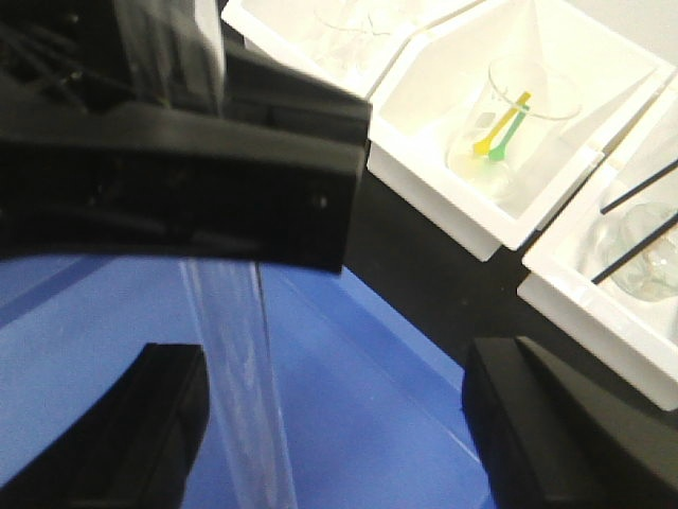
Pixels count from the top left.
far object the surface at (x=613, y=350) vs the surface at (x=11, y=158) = surface at (x=613, y=350)
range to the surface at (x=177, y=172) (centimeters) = 9
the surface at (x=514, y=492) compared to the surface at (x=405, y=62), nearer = surface at (x=514, y=492)
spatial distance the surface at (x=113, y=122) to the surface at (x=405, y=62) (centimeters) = 34
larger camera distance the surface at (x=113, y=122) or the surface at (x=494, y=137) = surface at (x=494, y=137)
